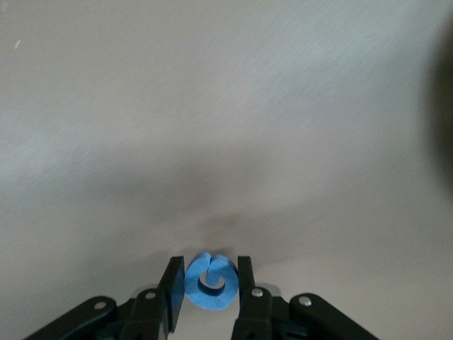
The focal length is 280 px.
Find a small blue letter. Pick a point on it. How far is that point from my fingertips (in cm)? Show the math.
Where the fingertips would meet: pixel (210, 270), depth ≈ 16.4 cm
Small blue letter: pixel (210, 282), depth ≈ 14.7 cm
Forward = object depth − fingertip depth = 14.7 − 16.4 = -1.7 cm
Right of the fingertips ≈ 0.1 cm
Down from the fingertips ≈ 0.0 cm
Total distance = √(forward² + right² + down²) = √((-1.7)² + 0.1² + 0.0²) = 1.7 cm
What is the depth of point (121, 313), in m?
0.111
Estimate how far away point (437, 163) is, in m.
0.173
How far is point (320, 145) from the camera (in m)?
0.172
